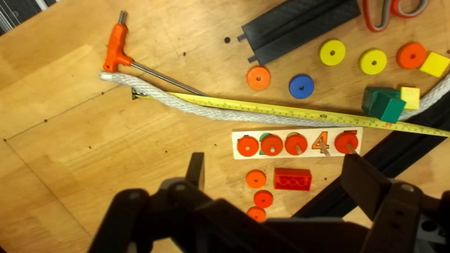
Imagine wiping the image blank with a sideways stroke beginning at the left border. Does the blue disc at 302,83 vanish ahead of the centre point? no
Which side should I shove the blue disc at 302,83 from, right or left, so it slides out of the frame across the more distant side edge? right
